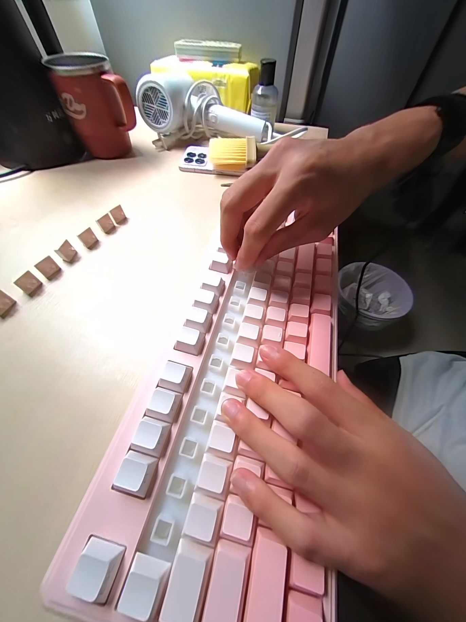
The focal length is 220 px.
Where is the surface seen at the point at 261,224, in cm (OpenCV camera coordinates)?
(1.9, -6.0, 15.3)

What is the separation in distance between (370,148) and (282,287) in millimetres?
122

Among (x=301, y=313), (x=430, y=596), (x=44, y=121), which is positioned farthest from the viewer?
(x=44, y=121)

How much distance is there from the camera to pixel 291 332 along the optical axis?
18.0 cm

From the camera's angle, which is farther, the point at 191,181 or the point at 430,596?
the point at 191,181

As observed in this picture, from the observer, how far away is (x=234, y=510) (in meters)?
0.118

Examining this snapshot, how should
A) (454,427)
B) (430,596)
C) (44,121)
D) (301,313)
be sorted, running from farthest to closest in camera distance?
(44,121)
(454,427)
(301,313)
(430,596)

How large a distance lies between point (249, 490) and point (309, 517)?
3.1 centimetres

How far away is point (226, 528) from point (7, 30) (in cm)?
55.8

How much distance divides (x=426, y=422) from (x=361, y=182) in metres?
0.337

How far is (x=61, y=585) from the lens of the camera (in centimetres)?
10.1

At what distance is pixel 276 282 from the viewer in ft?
0.686

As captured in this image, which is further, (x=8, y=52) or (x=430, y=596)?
(x=8, y=52)

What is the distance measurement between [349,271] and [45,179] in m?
0.992

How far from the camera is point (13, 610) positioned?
0.400 feet

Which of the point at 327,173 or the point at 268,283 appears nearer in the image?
the point at 327,173

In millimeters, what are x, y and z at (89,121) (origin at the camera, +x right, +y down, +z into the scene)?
(-219, -288, 340)

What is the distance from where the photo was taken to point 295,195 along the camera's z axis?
14.6 cm

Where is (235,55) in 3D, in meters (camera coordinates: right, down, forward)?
(0.005, -0.470, 0.411)

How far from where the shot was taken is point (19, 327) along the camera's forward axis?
0.208 meters

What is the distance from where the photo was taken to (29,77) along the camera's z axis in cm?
30.6

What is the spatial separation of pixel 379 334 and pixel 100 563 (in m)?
1.166

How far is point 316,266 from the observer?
8.81 inches
